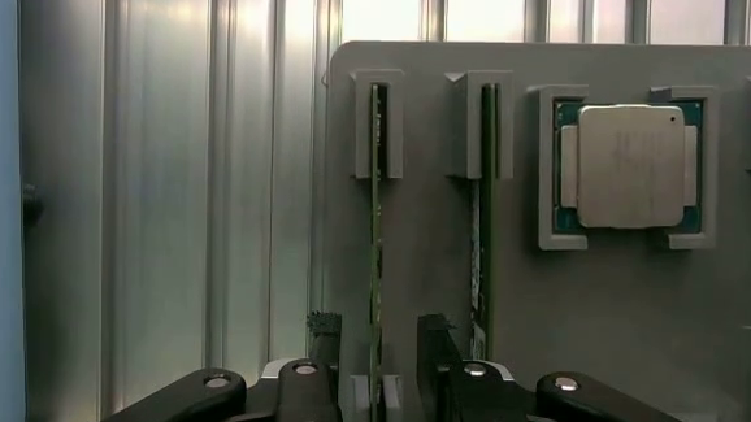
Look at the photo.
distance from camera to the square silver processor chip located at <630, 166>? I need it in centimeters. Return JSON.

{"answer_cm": 18}

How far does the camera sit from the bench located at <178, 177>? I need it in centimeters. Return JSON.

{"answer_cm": 19}

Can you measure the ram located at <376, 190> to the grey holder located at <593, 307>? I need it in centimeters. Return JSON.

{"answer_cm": 10}

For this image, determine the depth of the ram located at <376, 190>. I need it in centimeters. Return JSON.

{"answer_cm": 17}

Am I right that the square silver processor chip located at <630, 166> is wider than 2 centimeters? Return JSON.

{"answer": true}

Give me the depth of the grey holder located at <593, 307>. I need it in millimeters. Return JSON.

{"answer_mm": 191}

